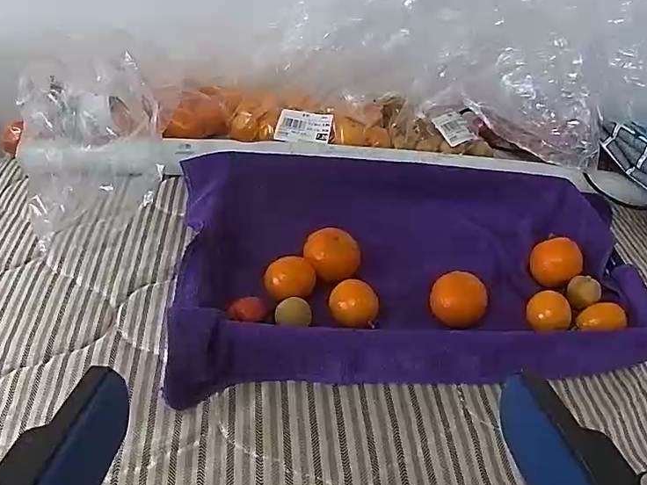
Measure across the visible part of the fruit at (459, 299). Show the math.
True size ≈ 4.1 cm
Edge pixels: (429, 299), (488, 299)
Size in pixels = 488 - 429 = 59 px
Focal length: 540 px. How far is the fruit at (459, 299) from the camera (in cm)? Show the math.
Distance = focal length · true size / size in pixels = 540 · 4.1 / 59 = 37.5 cm
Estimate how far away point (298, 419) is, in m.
0.303
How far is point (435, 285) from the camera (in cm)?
36.7
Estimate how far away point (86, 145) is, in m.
0.434
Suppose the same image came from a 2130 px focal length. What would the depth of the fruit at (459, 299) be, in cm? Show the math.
Distance = focal length · true size / size in pixels = 2130 · 4.1 / 59 = 148.0 cm
